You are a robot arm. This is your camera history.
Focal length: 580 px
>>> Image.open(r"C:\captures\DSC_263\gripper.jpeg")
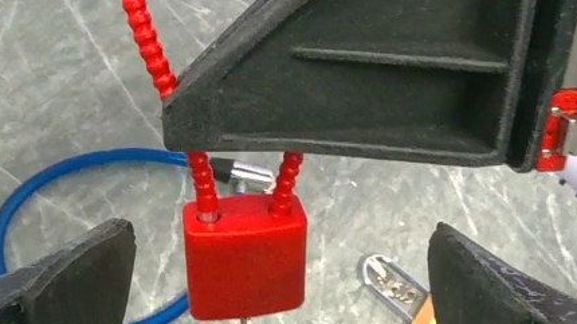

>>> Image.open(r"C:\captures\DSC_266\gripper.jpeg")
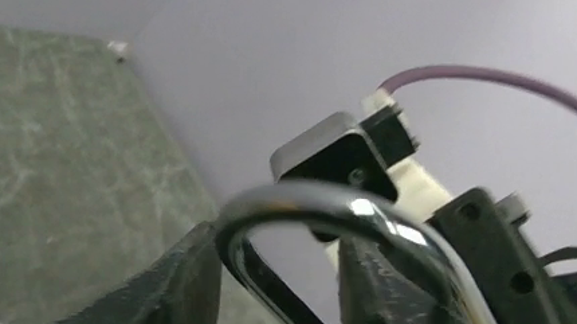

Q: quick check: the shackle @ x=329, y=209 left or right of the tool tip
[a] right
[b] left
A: a
